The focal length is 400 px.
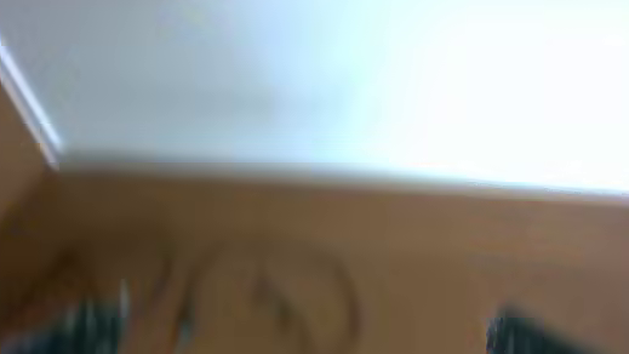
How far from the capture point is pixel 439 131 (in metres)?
0.608

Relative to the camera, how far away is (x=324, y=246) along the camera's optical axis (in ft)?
1.851

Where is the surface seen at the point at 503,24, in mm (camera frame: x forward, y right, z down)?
(493, 235, -189)

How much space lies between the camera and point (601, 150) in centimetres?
59.7

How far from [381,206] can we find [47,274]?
485mm

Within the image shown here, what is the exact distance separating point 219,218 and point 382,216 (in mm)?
249

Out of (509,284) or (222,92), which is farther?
(222,92)

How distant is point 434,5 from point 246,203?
38.4 centimetres

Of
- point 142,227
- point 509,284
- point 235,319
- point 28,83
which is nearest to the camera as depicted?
point 235,319

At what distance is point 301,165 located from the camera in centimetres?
68.4

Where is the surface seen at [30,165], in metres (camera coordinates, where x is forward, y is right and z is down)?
(0.659, -0.480, -0.019)

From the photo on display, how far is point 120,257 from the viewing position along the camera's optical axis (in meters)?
0.547

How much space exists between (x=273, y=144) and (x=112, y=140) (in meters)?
0.294

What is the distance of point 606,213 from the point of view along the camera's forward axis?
60.9 centimetres

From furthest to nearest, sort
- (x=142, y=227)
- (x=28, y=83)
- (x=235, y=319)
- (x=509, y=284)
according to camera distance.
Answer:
(x=28, y=83)
(x=142, y=227)
(x=509, y=284)
(x=235, y=319)

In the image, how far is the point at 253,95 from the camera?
60.2 centimetres

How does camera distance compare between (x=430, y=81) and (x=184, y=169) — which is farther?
(x=184, y=169)

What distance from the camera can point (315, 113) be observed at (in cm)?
61.2

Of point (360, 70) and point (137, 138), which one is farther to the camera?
point (137, 138)

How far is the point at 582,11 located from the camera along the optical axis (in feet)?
1.550

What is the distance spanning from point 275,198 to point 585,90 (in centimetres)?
46.9

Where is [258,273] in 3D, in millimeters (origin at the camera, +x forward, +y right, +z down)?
(529, -75, 130)

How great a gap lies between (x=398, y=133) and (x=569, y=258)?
0.983ft
